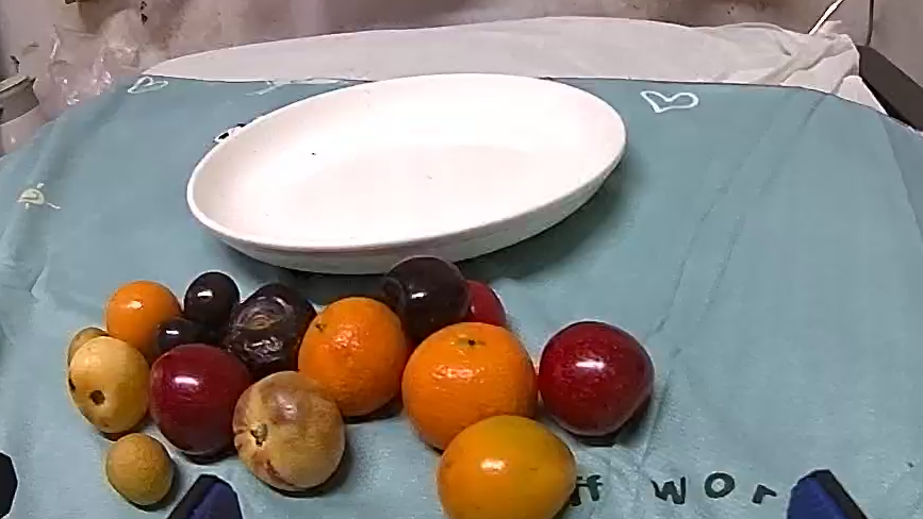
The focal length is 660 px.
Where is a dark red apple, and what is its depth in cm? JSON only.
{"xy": [594, 369], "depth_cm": 20.9}
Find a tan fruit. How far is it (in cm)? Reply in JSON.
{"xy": [287, 427], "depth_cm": 19.7}
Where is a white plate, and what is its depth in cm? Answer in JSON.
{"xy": [364, 177], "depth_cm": 40.0}
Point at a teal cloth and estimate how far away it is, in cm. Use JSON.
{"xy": [843, 293], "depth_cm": 25.6}
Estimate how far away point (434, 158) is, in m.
0.414
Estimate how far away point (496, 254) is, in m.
0.320
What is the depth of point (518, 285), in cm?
29.7
